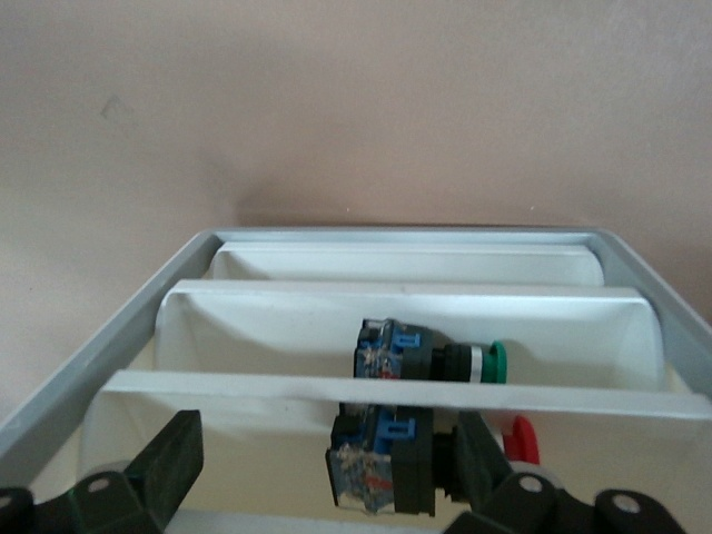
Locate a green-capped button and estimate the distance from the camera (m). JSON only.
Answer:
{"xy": [445, 359], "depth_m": 0.221}

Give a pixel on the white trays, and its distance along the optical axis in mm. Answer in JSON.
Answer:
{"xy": [279, 323], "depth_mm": 246}

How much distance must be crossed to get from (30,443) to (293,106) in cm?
22.2

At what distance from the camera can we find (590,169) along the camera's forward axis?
268 millimetres

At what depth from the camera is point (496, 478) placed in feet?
0.37

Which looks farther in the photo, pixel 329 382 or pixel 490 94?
pixel 490 94

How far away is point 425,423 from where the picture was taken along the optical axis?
0.546 ft

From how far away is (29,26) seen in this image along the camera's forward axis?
27.7cm

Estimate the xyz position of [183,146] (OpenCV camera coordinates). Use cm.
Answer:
(-12.4, -8.8, 30.2)

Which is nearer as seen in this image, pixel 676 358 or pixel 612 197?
pixel 676 358

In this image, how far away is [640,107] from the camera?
0.25 meters

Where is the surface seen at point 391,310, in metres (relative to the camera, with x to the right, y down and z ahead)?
(0.017, 0.021, 0.234)

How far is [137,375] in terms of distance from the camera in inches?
7.41

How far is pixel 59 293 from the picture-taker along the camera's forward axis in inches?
15.28

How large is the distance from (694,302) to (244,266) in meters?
0.32

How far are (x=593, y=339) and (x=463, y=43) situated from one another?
178 mm

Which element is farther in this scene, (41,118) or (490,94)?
(41,118)

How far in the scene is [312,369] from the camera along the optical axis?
258 millimetres

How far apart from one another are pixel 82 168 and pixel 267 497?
0.896 ft
